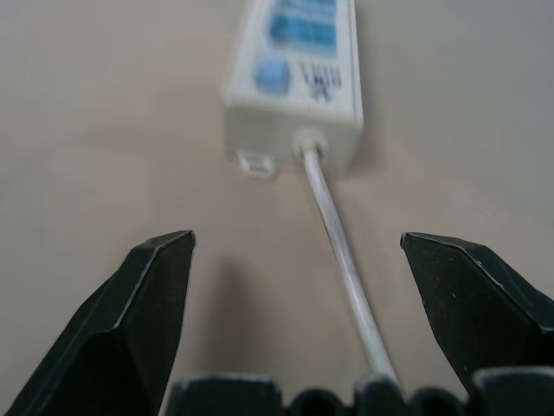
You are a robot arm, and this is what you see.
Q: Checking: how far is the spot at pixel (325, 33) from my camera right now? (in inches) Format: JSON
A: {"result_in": 6.6}
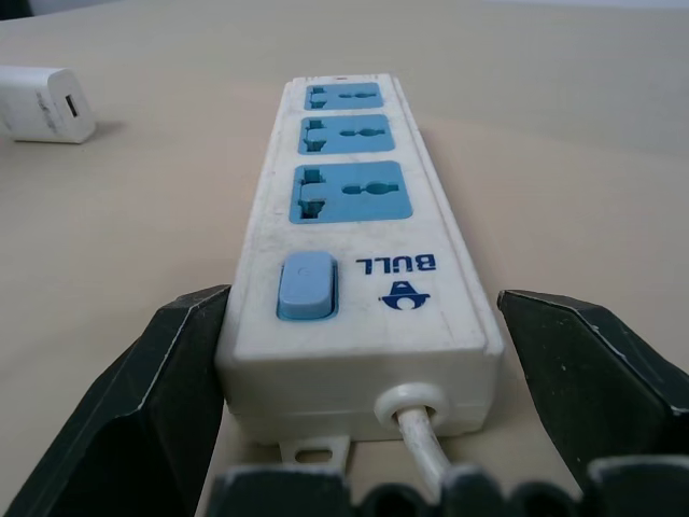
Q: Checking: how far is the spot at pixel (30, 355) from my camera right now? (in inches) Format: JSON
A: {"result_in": 4.6}
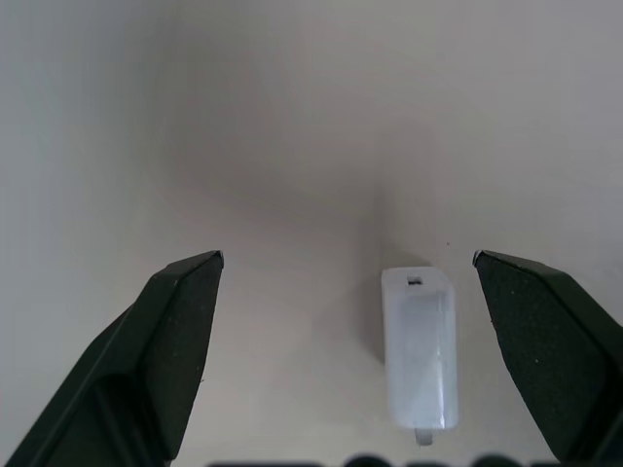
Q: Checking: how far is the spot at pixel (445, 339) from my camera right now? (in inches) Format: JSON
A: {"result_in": 4.8}
